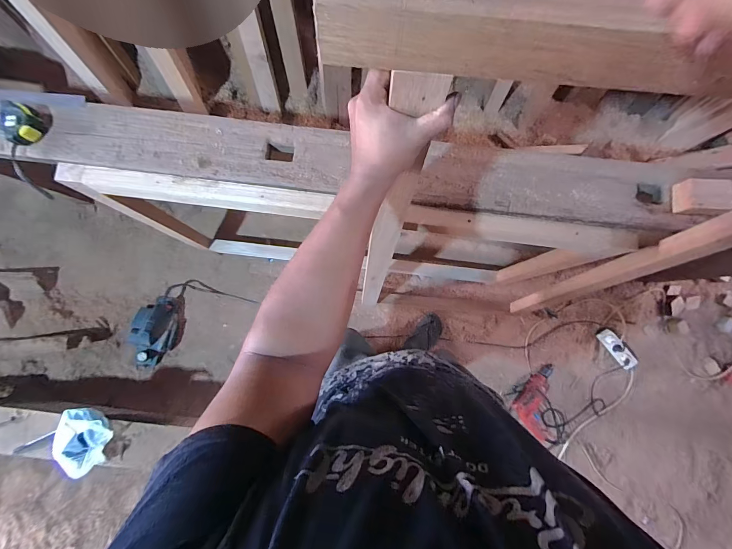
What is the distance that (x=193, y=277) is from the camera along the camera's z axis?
137.0cm

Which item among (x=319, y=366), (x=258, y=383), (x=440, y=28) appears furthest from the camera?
(x=319, y=366)

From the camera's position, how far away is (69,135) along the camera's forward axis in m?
0.69

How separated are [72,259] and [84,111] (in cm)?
84.7

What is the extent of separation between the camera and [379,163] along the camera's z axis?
36.9 centimetres

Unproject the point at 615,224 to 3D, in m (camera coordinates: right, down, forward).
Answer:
(0.503, -0.102, 0.689)

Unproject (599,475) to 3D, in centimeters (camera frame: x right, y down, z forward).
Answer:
(92.7, 79.8, 135.4)

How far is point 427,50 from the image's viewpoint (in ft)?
0.97

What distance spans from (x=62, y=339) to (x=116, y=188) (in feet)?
2.68

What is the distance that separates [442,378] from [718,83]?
38.5 centimetres

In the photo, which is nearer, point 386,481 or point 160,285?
point 386,481

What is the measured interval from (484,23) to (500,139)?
1.08 m

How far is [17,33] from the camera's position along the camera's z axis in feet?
3.42

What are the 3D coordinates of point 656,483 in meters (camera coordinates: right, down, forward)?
(1.202, 0.867, 1.413)

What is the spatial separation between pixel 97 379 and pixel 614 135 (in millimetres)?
2102

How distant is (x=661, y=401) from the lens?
1.45 m

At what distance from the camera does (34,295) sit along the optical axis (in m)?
1.21

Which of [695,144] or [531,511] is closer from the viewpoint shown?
[531,511]

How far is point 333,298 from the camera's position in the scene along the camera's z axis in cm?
37.0

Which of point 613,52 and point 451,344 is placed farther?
point 451,344

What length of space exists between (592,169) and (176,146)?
2.737ft

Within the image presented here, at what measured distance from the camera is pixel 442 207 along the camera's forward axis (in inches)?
27.16

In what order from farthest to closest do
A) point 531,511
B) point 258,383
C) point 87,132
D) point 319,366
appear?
point 87,132 → point 319,366 → point 258,383 → point 531,511
